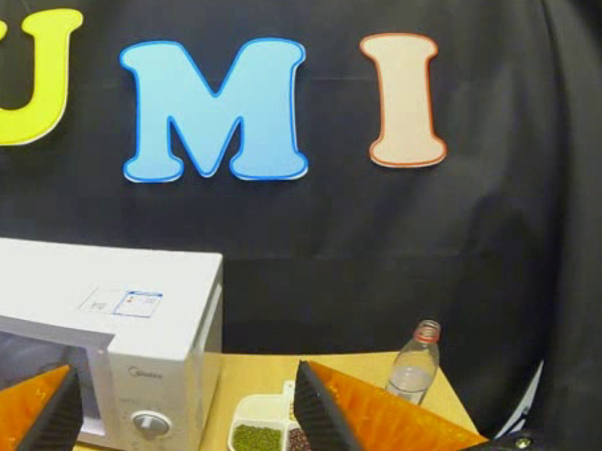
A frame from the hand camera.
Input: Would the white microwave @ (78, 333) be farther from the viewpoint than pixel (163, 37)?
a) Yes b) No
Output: b
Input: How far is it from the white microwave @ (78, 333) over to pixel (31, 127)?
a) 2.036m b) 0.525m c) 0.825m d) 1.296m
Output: b
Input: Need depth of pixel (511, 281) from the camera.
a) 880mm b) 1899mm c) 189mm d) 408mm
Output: a
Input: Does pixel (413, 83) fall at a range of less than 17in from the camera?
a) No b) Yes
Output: a
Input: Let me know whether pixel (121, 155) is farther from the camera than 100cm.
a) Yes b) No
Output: b
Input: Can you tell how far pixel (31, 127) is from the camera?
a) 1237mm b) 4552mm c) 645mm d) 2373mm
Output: c
